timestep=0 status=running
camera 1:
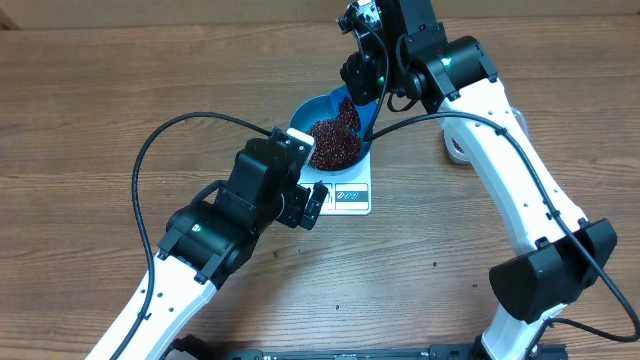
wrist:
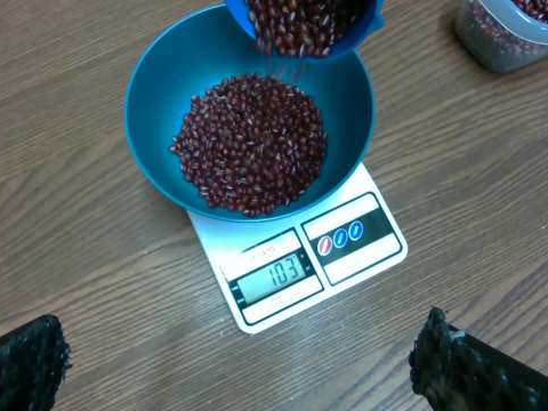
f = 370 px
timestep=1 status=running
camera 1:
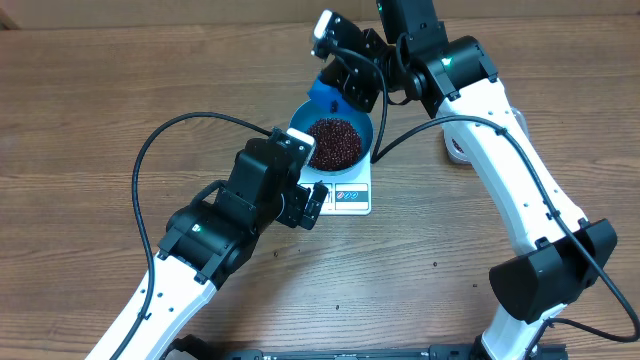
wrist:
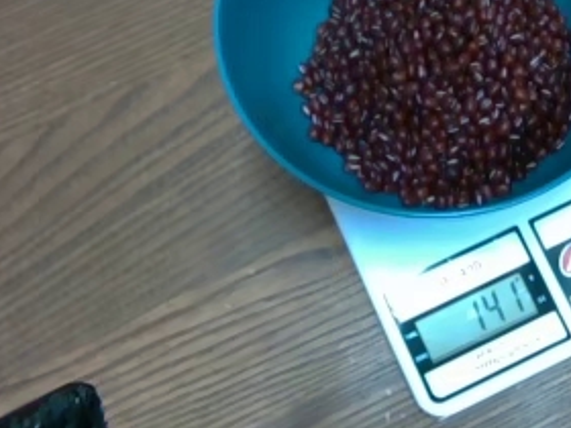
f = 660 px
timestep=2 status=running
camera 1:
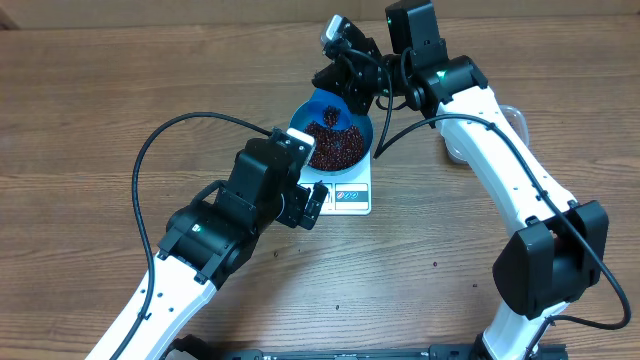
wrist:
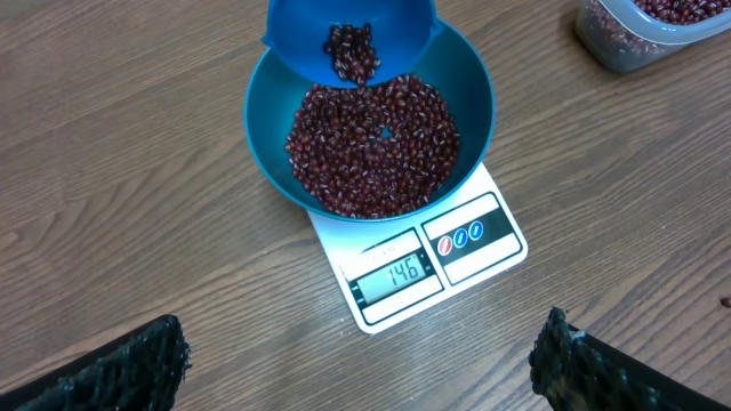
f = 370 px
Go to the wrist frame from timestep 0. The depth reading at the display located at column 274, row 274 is 297 millimetres.
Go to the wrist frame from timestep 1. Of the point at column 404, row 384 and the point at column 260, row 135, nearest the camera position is the point at column 260, row 135.
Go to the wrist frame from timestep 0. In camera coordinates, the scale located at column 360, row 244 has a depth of 307 millimetres.
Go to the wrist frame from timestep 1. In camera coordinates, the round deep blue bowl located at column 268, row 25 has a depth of 288 millimetres.
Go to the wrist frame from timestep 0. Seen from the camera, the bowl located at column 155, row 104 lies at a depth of 277 millimetres.
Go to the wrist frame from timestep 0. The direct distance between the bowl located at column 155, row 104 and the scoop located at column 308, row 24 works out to 132 millimetres.
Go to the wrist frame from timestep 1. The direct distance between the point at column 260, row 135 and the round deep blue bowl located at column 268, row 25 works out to 72 millimetres.
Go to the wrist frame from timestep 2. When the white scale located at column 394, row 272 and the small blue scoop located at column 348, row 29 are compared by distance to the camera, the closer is the small blue scoop.
